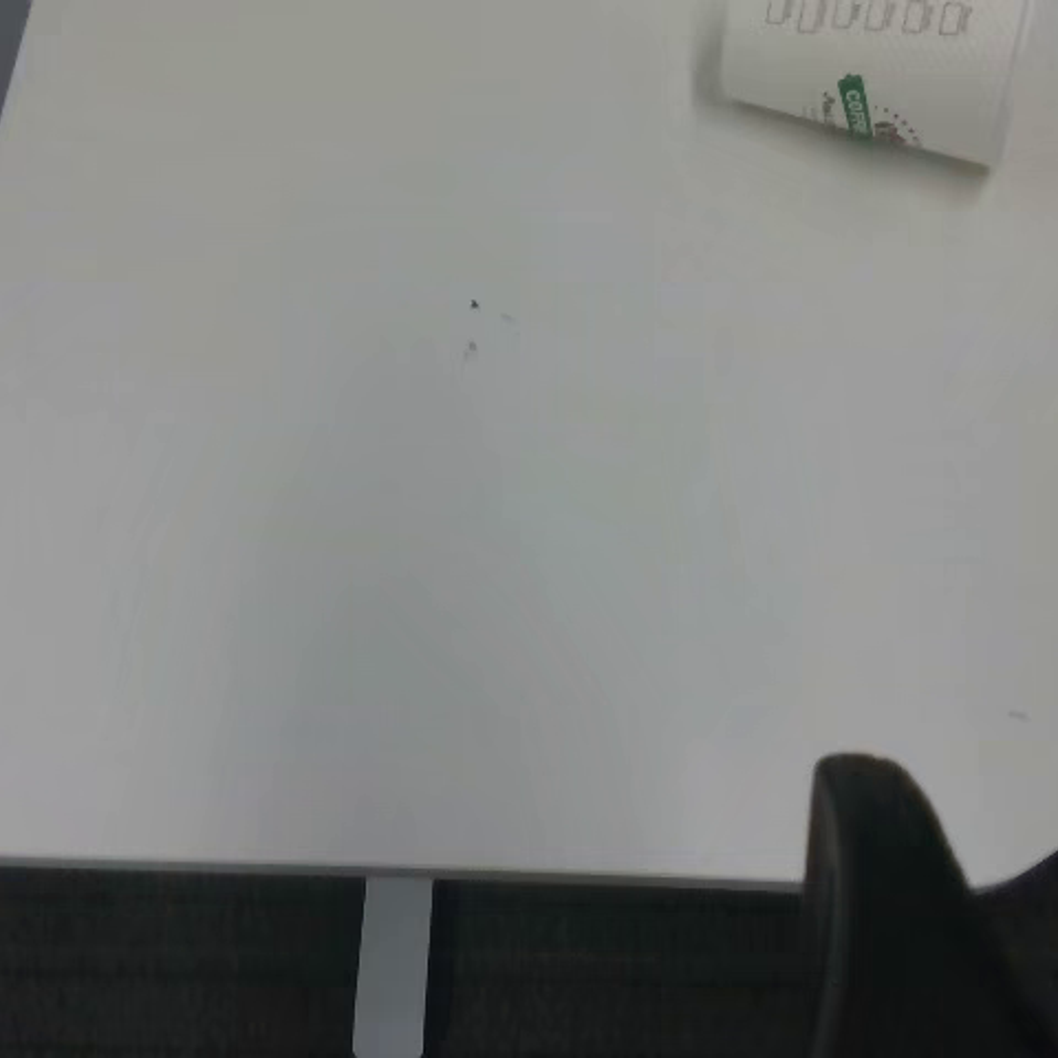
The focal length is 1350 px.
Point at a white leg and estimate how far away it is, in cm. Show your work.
Location: (395, 970)
Opposite edges: (360, 965), (426, 969)
Apparent size = sqrt((426 - 360)**2 + (969 - 965)**2) = 66 px
Physical size ~ 6.5 cm
Distance = focal length * physical size / apparent size = 1350 * 6.5 / 66 = 133.0 cm
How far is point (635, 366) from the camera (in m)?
0.57
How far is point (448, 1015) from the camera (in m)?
1.33
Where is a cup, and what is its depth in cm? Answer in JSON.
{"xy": [869, 76], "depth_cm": 55.7}
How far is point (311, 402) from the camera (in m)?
0.57
